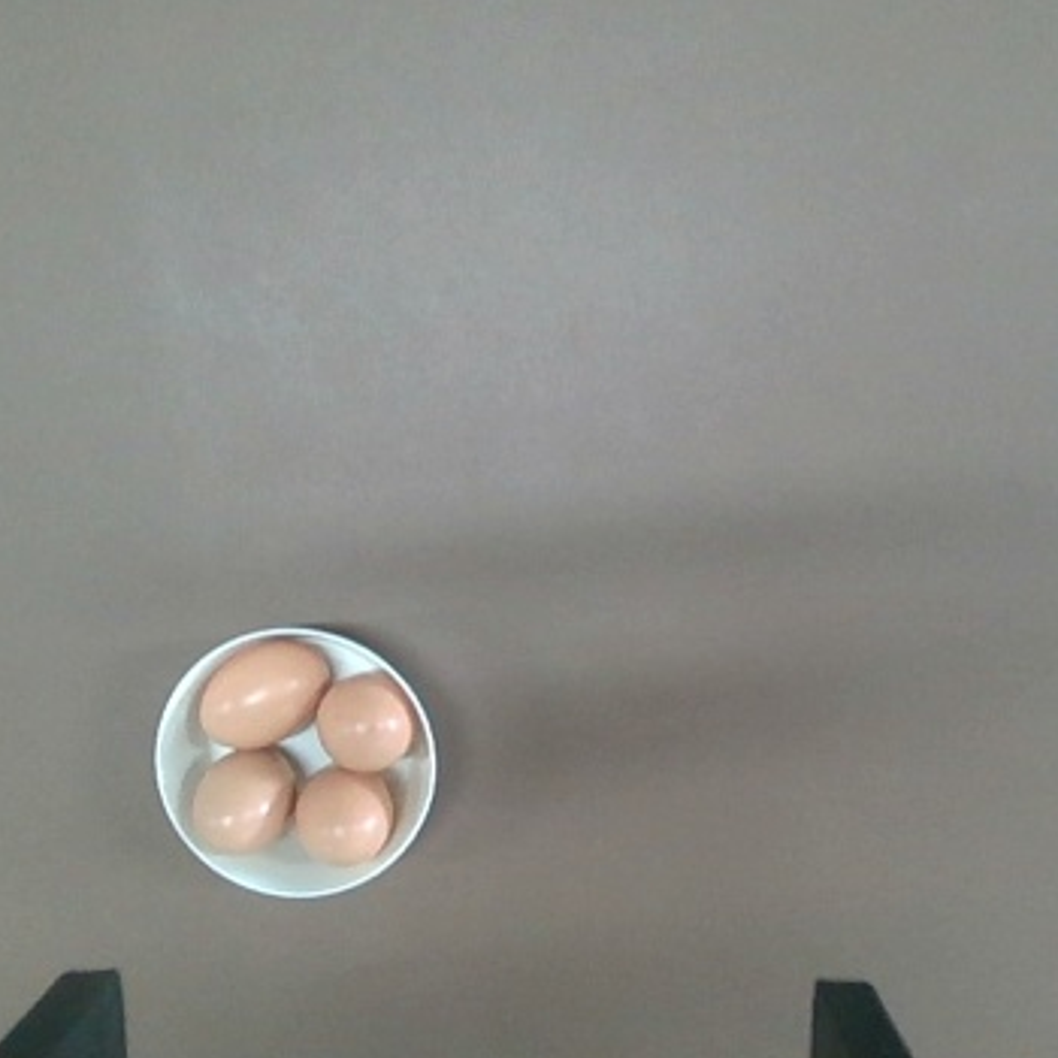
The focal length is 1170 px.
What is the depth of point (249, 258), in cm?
51.2
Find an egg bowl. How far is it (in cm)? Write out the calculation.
Position in the image: (279, 869)
Edges: (155, 761), (433, 761)
Size in the image = 433 - 155 = 278 px
True size: about 12.1 cm
Depth = focal length * true size / size in the image = 1170 * 12.1 / 278 = 50.9 cm
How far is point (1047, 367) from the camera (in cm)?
52.7
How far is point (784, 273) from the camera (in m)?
0.52
